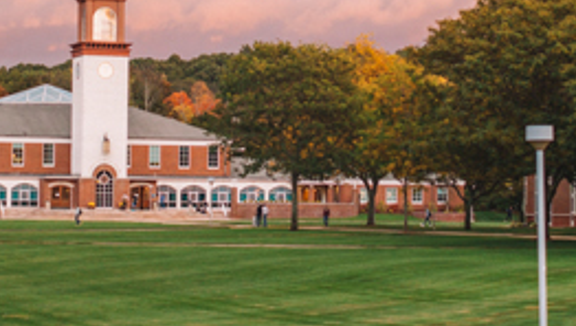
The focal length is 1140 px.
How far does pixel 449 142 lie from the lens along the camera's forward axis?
5371cm

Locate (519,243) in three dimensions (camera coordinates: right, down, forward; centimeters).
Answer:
(1058, 366, 5192)

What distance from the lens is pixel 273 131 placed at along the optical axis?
6899 centimetres

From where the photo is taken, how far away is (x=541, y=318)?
20961mm

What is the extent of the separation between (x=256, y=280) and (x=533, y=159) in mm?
22557

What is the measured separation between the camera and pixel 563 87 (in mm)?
50732

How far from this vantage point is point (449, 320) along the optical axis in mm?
23527

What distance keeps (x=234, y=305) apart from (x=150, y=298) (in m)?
2.72

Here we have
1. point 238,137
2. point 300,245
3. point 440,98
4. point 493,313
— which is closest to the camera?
point 493,313

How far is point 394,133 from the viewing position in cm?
6591

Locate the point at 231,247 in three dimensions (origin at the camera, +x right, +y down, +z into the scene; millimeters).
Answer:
(-2257, 3425, 46651)

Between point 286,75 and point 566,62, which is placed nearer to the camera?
point 566,62

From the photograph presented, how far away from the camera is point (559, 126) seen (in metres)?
49.3

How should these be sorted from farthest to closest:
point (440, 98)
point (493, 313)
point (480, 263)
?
point (440, 98)
point (480, 263)
point (493, 313)

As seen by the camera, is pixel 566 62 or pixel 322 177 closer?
pixel 566 62

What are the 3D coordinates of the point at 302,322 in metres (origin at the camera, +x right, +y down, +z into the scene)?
(0.30, 3.25, 23.46)

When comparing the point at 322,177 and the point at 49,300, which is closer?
the point at 49,300

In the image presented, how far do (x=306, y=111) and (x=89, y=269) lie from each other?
109ft

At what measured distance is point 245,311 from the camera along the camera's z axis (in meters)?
25.6

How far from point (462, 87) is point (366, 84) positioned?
17.8 m

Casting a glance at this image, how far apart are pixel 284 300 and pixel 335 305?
164 centimetres

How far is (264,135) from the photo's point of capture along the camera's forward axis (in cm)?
6896

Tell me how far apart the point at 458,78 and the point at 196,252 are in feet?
57.0
